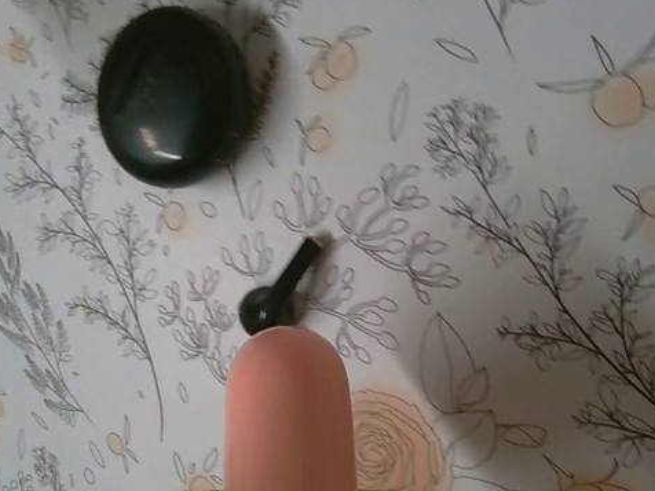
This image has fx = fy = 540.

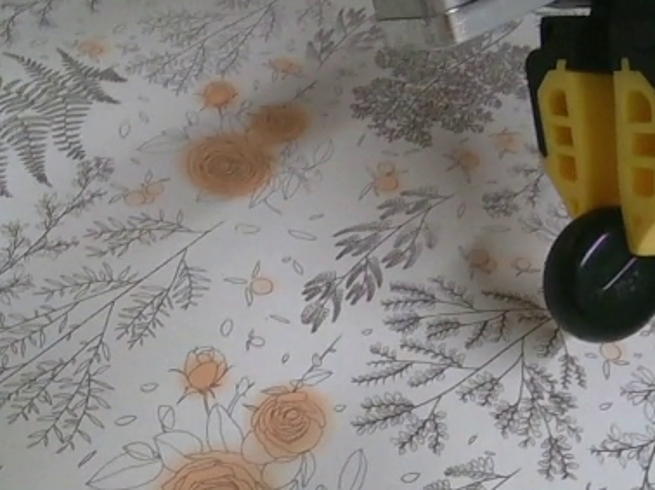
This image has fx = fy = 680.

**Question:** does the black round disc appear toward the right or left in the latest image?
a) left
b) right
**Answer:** b

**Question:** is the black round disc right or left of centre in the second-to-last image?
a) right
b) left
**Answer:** b

